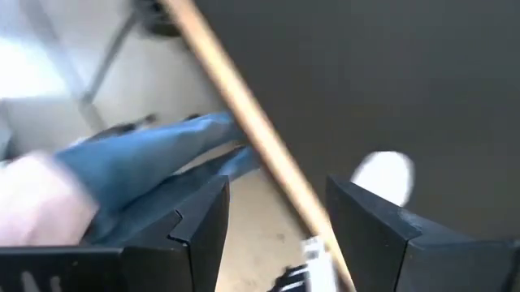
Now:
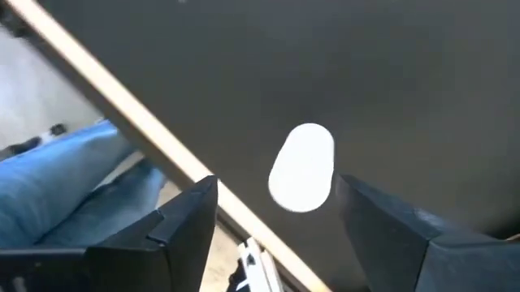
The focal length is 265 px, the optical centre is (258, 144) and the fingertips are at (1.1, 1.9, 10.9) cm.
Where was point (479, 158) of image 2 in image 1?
out of view
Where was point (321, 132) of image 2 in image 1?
[397, 159]
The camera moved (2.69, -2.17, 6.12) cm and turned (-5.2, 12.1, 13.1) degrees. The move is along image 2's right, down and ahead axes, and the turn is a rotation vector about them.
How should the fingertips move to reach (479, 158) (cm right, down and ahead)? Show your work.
Match in image 1: out of view, so can't triangulate
Depth by eye ≈ 15.8 cm
Right of the camera ≈ 13.4 cm
Down from the camera ≈ 0.8 cm
Offset = (right, down, depth) - fingertips = (13.4, 0.8, 15.8) - (1.1, 1.9, 10.9) = (12.3, -1.1, 4.9) cm
Would closing now pinch that exact spot? no
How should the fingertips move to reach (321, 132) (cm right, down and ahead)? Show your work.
Match in image 1: (397, 159)
Lens distortion: small
Without the rotation = (397, 159) rotated by (5.2, -12.1, -13.1) degrees = (330, 111)
Disparity in y = 111 - 132 = -21 px
Pixels from centre = 111 - 144 = -33 px
Depth = (focal length * move down - pixels from centre * move ahead) / disparity = (265 * (-2.17) - (-33) * 6.12) / (-21) = (-575.05 - (-201.96)) / (-21) = -373.09 / (-21) = 17.8 cm
Right of the camera = (x - centre x) * depth / focal length = (321 - 258) * 17.8 / 265 = 4.2 cm
Down from the camera = (y - centre y) * depth / focal length = (132 - 144) * 17.8 / 265 = -0.8 cm
Offset = (right, down, depth) - fingertips = (4.2, -0.8, 17.8) - (1.1, 1.9, 10.9) = (3.1, -2.7, 6.9) cm
Would closing now pinch that exact spot? no
